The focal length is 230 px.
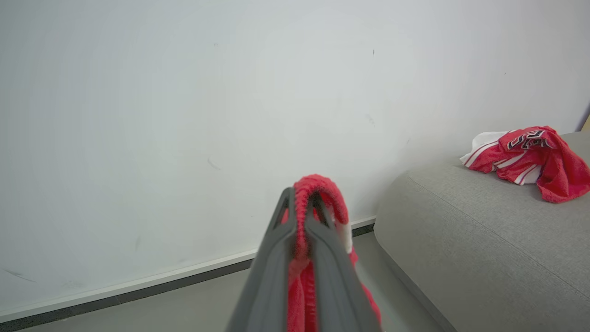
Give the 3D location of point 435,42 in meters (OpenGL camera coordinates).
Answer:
(0.371, 0.355, -0.578)

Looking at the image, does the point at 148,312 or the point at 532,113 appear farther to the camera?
the point at 532,113

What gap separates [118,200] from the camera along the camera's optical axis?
481 millimetres

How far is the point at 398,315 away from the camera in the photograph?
581 mm

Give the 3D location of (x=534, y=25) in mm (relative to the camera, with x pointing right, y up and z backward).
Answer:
(775, 489, -667)

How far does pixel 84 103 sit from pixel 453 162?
31.85 inches

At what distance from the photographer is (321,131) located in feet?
1.915

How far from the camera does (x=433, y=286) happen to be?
487 millimetres

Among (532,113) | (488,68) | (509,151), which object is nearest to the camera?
(509,151)

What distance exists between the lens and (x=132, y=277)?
0.581 m

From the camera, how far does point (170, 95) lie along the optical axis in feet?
1.406

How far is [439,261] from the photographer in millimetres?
464

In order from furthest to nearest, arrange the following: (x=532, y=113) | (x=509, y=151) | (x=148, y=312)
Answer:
(x=532, y=113) > (x=148, y=312) > (x=509, y=151)

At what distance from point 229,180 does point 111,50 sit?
1.080 feet

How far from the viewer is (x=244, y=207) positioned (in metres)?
0.606

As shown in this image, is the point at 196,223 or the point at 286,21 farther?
the point at 196,223

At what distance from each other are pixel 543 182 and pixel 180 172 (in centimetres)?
76.5

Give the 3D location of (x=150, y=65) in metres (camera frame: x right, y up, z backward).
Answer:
(-0.262, 0.200, -0.396)

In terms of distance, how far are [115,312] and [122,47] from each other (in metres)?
0.648

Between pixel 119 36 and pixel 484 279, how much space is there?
758 millimetres

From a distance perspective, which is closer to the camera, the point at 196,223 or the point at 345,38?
the point at 345,38

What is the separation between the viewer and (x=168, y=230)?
556 millimetres

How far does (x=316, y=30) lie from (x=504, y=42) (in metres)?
0.643
